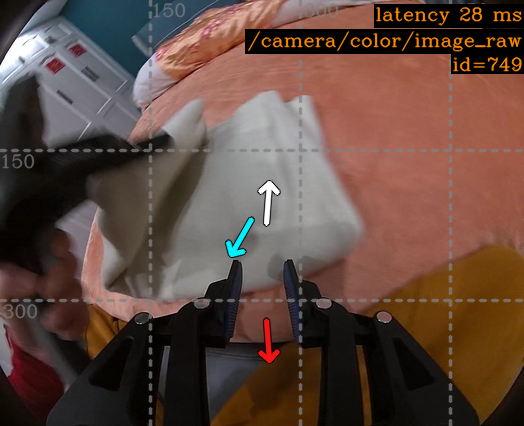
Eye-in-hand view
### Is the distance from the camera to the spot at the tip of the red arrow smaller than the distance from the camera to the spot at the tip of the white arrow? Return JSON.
{"value": true}

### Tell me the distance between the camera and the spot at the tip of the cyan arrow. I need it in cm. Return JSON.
{"value_cm": 19.2}

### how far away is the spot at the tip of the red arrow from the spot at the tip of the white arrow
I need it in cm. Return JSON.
{"value_cm": 16.2}

